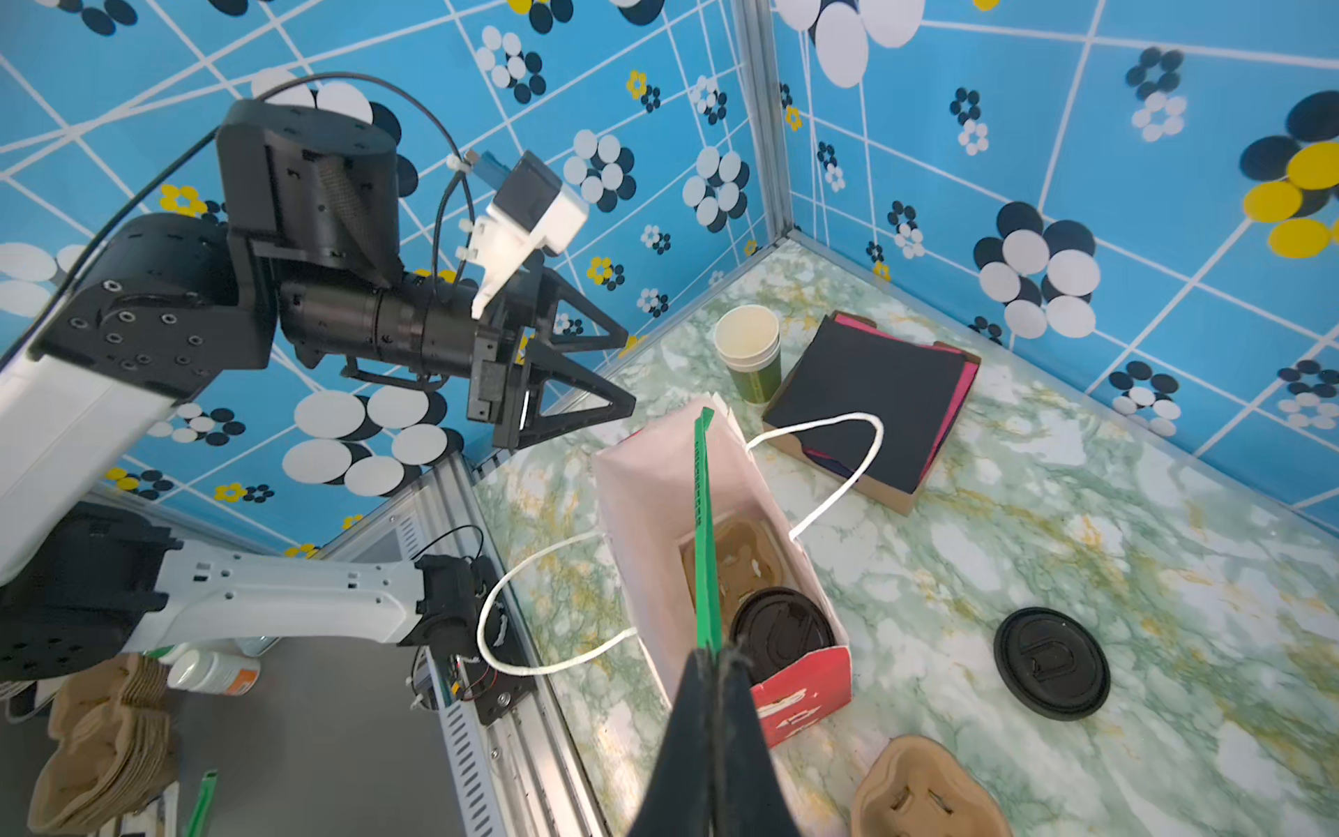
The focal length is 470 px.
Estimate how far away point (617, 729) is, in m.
0.51
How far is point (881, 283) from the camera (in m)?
0.75
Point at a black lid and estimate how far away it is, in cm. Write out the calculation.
Pixel: (1048, 652)
Opposite edges: (1017, 698), (1085, 629)
Size in the image = sqrt((1085 - 1017)**2 + (698 - 629)**2) = 97 px
Physical size ~ 9.2 cm
Depth = focal length * physical size / size in the image = 470 * 9.2 / 97 = 44.6 cm
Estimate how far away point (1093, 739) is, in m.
0.41
